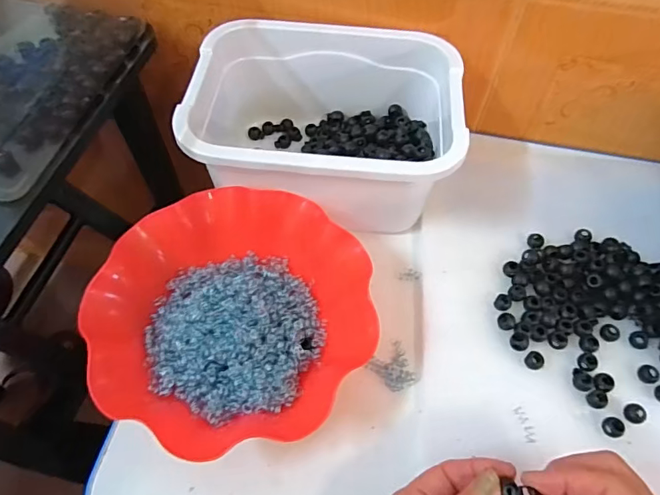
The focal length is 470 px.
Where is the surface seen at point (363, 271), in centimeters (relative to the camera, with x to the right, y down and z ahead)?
(2.9, 2.1, 41.2)

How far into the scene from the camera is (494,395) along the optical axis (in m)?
0.39

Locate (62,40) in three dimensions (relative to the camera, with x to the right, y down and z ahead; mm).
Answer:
(-271, -210, 482)

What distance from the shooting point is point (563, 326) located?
423mm

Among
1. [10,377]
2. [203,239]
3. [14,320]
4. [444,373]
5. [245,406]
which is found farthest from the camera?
[10,377]

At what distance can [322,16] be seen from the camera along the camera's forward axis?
49.7 cm

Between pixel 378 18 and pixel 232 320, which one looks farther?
pixel 378 18

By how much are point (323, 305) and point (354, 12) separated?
30.0cm

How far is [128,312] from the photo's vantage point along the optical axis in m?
0.41

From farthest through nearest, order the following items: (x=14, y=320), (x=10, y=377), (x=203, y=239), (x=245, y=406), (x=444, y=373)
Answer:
(x=10, y=377)
(x=14, y=320)
(x=203, y=239)
(x=444, y=373)
(x=245, y=406)

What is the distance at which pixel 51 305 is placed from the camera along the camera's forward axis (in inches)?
21.24

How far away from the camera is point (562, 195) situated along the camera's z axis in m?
0.51

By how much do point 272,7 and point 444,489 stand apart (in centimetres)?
47.2

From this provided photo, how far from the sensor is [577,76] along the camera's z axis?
0.49 meters

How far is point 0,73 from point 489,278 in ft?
1.65

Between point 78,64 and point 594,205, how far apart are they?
1.765 feet

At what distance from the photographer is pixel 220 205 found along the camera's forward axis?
0.44 m

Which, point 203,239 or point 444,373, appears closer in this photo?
point 444,373

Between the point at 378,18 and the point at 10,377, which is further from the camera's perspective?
the point at 10,377

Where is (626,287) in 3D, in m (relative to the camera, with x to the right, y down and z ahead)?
(0.270, 0.036, 0.433)

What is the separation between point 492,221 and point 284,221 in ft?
0.71

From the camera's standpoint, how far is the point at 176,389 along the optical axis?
373mm

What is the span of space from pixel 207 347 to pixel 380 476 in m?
0.17
